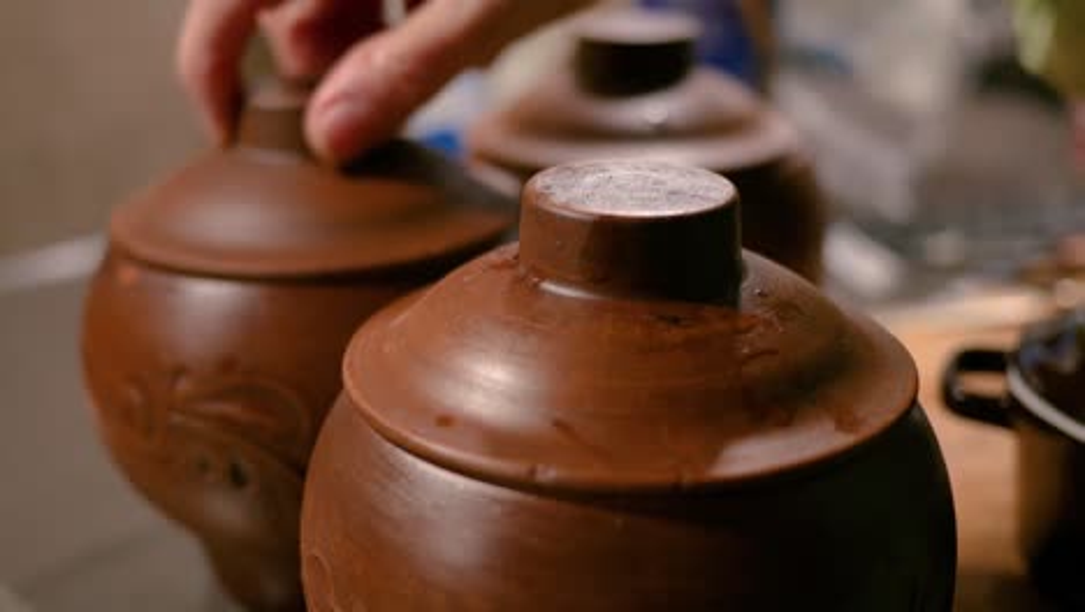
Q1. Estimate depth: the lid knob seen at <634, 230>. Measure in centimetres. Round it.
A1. Approx. 44 cm.

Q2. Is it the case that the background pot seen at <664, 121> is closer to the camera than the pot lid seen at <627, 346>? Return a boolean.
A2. False

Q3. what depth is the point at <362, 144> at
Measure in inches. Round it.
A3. Approx. 22 in.

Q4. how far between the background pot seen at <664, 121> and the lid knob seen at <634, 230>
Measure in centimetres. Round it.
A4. Approx. 23 cm.

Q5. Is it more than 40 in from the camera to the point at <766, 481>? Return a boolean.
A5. False

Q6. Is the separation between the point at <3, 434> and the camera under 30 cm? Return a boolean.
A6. False

